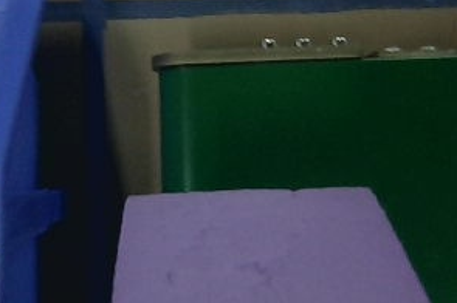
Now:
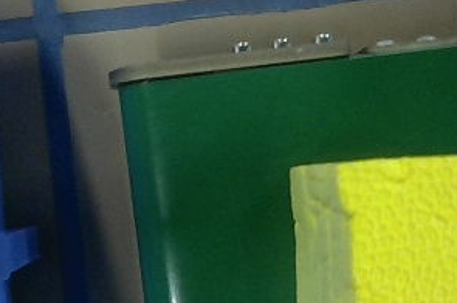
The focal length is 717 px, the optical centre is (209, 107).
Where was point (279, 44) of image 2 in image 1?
[301, 43]
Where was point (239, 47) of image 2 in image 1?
[266, 43]
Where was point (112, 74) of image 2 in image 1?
[155, 58]
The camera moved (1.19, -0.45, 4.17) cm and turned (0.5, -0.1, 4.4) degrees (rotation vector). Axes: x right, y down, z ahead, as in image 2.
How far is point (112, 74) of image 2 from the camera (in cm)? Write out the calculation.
In image 1: (155, 58)
Lens distortion: small
With the camera's turn undone = (155, 58) rotated by (-0.5, 0.1, -4.4) degrees = (153, 69)
Shift in x = 153 - 112 = 41 px
Pixels from centre = 153 - 209 = -56 px
Depth = (focal length · move right - pixels from centre · move ahead) / shift = (717 · 1.19 - (-56) · 4.17) / 41 = (853.23 - (-233.52)) / 41 = 1086.75 / 41 = 26.5 cm
